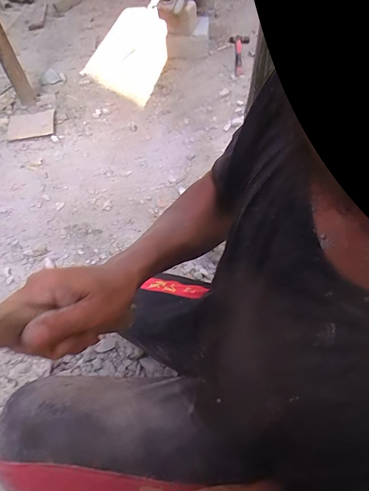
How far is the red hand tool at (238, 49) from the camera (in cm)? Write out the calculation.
Opposite edges: (245, 35), (235, 76)
Real size across the view ≈ 19.9 cm
Size in pixels = √((245 - 235)² + (76 - 35)²) = 42 px
Focal length ≈ 330 px
Depth = focal length · real size / size in pixels = 330 · 19.9 / 42 = 156.4 cm
